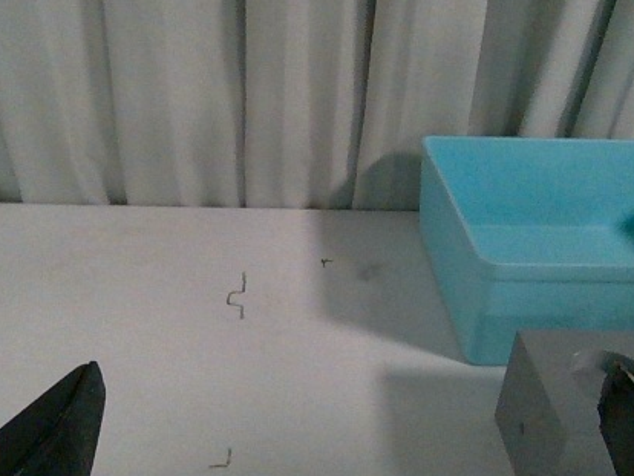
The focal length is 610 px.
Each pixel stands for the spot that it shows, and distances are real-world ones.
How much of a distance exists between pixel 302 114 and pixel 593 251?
0.33 meters

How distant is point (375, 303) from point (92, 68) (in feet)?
1.18

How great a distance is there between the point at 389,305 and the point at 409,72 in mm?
224

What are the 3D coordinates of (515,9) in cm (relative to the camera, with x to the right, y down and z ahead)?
(18.8, -21.8, 59.2)

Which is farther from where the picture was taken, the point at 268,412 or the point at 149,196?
the point at 149,196

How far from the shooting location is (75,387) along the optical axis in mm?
88

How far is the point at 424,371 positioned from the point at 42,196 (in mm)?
453

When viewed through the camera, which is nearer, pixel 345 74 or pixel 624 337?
pixel 624 337

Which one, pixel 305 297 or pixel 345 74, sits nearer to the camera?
pixel 305 297

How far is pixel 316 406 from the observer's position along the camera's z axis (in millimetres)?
444

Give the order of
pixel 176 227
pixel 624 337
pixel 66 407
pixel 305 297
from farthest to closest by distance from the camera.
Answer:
pixel 176 227
pixel 305 297
pixel 624 337
pixel 66 407

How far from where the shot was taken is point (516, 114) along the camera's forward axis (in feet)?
2.13

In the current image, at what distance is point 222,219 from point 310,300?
16.8 cm

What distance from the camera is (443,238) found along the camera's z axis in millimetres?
549

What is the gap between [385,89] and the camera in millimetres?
602

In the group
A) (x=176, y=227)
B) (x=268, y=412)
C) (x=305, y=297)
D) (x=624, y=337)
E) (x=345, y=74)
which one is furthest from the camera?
(x=176, y=227)

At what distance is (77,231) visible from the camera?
0.63 metres

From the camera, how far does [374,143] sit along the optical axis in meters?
0.64

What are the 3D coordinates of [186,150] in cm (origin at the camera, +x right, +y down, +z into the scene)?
(-13.9, -9.2, 64.0)

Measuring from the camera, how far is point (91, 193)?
0.66 meters

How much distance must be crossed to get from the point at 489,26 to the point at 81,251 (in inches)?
17.92

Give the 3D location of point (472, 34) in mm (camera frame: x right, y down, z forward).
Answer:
(146, -192, 585)

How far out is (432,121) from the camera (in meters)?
0.63
